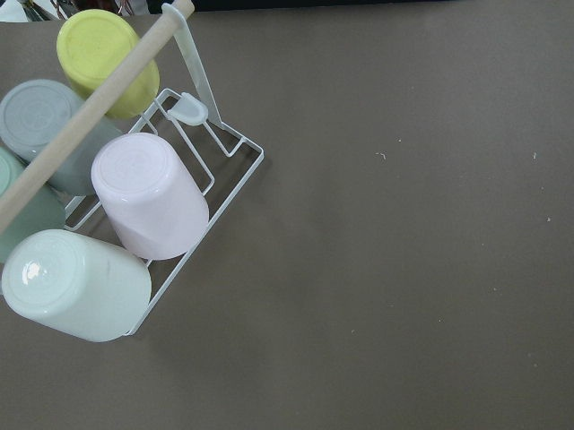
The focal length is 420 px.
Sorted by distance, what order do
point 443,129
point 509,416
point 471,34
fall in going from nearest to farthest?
point 509,416 → point 443,129 → point 471,34

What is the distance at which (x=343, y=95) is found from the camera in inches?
18.18

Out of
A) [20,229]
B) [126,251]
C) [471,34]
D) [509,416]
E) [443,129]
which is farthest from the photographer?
[471,34]

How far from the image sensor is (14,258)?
25.1cm

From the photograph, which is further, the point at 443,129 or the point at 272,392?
the point at 443,129

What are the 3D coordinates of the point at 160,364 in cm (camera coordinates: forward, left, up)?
(39.1, 11.9, -13.8)

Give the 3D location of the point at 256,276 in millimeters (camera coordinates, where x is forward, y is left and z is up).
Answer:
(412, 30, -58)

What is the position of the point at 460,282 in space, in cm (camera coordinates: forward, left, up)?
(41.4, -17.2, -6.5)

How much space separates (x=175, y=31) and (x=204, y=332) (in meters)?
0.26

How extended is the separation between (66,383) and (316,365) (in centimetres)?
23.2

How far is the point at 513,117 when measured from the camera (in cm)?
45.9

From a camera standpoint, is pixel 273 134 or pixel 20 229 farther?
pixel 273 134

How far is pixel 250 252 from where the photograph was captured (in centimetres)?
41.8

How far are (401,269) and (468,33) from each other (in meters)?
0.29

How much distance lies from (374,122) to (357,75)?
2.33 inches

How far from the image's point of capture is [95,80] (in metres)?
0.29

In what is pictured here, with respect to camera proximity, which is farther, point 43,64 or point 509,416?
point 43,64

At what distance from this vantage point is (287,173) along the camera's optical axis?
0.44 metres

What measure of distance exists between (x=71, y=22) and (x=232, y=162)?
0.19 metres

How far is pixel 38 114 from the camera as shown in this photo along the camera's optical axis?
27.8 centimetres

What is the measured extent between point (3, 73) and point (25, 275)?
1.066 ft

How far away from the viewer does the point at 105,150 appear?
27.3 centimetres

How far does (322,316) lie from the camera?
0.40 metres
